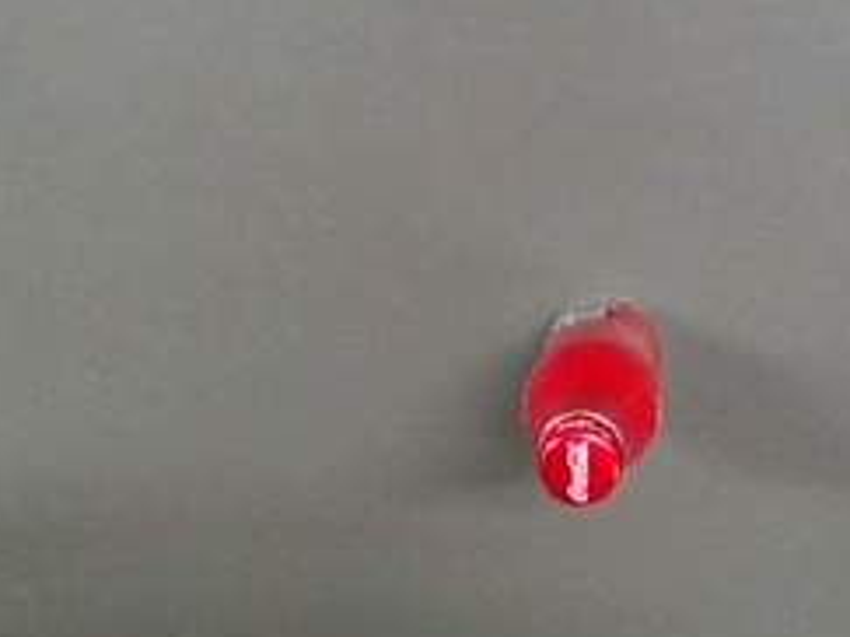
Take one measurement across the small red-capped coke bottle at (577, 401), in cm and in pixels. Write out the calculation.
Physical size ≈ 5.2 cm
Endpoints: (525, 399), (658, 405)
Size in the image = √((658 − 525)² + (405 − 399)²) = 133 px
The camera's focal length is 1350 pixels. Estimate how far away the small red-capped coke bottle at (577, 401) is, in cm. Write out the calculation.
Distance from the camera = focal length × physical size ÷ size in the image = 1350 × 5.2 ÷ 133 = 52.8 cm
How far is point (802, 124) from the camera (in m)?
0.603
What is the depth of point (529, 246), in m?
0.612
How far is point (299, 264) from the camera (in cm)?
61.5
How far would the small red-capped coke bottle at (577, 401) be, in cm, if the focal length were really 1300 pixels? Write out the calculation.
Distance from the camera = focal length × physical size ÷ size in the image = 1300 × 5.2 ÷ 133 = 50.8 cm
